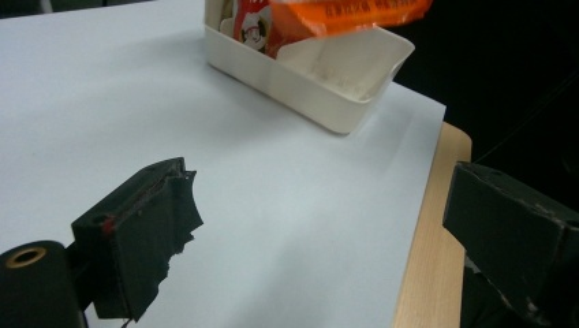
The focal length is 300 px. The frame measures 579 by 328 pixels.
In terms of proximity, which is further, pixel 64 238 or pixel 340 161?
pixel 340 161

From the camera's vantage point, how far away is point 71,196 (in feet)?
0.667

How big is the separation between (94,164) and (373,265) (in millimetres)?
228

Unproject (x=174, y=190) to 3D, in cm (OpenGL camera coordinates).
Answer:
(-3.1, -0.7, -7.8)

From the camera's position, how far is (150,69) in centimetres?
34.4

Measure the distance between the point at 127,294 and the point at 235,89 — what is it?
324mm

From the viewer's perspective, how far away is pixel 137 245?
0.062m

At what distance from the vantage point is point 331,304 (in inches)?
7.73

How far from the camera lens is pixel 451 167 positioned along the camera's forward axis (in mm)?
392

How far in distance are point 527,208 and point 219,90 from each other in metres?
0.327

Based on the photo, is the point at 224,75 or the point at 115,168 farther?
the point at 224,75

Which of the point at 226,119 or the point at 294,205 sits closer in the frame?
the point at 294,205

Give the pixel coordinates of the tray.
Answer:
(321,89)

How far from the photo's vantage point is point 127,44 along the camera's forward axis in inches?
14.60

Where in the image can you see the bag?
(342, 15)

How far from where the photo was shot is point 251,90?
14.37 inches

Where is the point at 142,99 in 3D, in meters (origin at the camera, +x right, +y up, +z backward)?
(-0.149, 0.066, -0.300)

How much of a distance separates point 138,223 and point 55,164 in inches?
8.30

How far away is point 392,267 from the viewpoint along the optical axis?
23.1 cm
